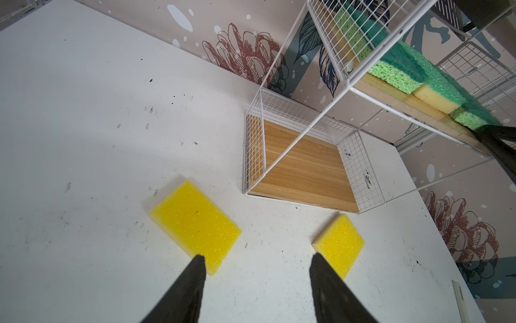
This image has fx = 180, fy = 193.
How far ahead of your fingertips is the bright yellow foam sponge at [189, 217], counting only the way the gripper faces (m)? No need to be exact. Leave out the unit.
0.13

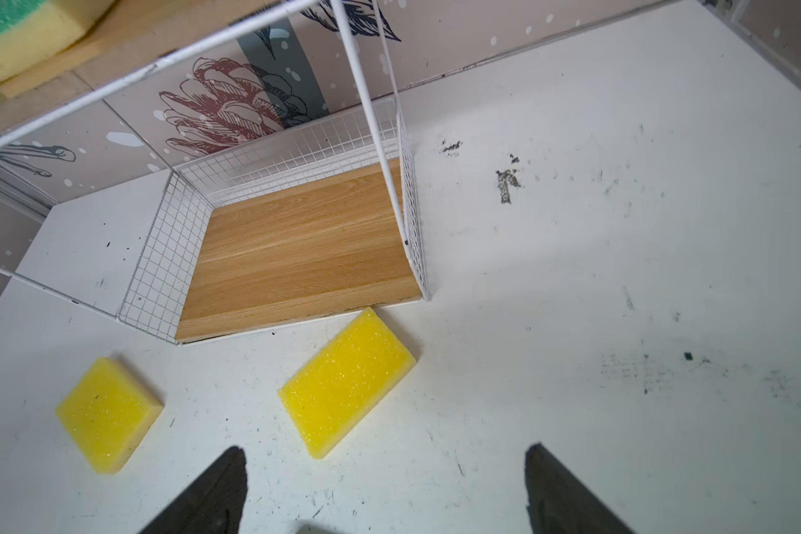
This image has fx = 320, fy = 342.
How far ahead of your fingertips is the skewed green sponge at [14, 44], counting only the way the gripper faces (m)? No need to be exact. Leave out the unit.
0.12

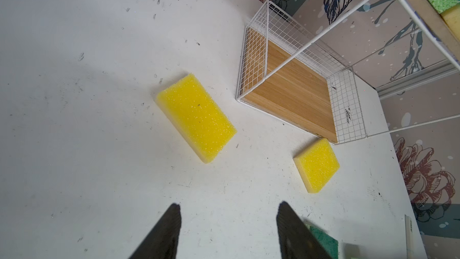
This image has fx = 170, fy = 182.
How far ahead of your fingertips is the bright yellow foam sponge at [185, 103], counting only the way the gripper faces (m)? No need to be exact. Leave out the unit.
0.17

